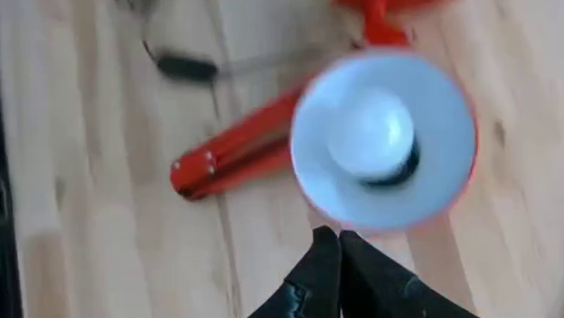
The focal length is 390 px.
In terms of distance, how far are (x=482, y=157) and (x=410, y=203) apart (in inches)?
6.51

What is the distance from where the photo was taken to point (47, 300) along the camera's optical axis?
406 mm

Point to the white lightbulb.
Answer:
(369,134)

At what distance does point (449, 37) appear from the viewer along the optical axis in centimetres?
39.4

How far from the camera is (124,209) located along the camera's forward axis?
1.355 feet

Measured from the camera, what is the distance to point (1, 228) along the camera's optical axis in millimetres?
422

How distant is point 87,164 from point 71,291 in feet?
0.441

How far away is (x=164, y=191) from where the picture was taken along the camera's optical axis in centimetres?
41.0

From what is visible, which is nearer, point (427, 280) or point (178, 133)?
point (427, 280)

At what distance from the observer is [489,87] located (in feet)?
1.235

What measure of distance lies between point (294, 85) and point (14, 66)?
335mm

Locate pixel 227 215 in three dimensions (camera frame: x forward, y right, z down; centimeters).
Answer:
(39.3, -5.5, 5.8)

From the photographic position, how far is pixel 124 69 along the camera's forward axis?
1.473ft

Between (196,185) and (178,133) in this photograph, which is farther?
(178,133)

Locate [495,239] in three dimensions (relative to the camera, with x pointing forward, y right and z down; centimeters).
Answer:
(34.6, 19.9, 7.5)

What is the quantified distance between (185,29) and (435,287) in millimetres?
376

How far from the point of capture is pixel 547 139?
35.7cm

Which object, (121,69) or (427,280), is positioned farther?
(121,69)
